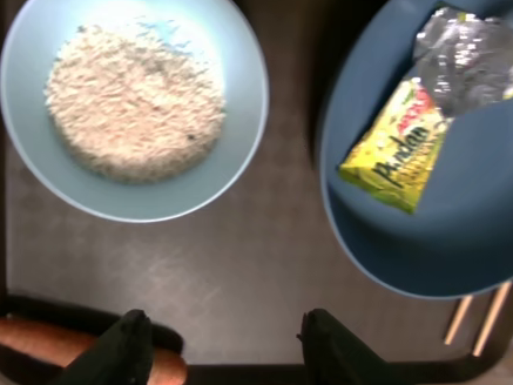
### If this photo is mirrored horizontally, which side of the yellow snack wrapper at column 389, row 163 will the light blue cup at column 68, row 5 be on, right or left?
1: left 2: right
2

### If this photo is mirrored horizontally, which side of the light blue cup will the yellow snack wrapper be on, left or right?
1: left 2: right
1

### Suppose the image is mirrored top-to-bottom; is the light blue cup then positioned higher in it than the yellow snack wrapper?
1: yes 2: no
2

